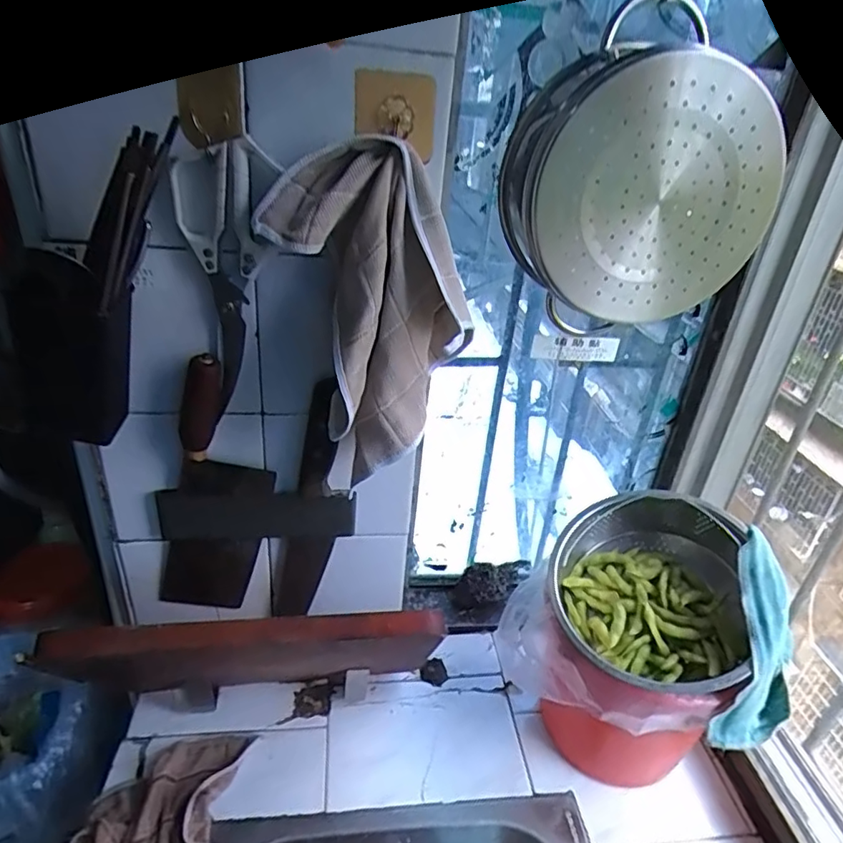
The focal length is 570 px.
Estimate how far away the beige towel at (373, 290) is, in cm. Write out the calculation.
Edge pixels: (324, 148), (413, 449)
Physical span ≈ 25.4 cm
Apparent span = sqrt((413 - 324)^2 + (449 - 148)^2) = 314 px
Distance = focal length * physical span / apparent span = 570 * 25.4 / 314 = 46.1 cm
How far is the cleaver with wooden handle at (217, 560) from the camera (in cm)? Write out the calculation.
Edge pixels: (218, 360), (190, 605)
Physical span ≈ 24.5 cm
Apparent span = sqrt((218 - 190)^2 + (605 - 360)^2) = 247 px
Distance = focal length * physical span / apparent span = 570 * 24.5 / 247 = 56.5 cm
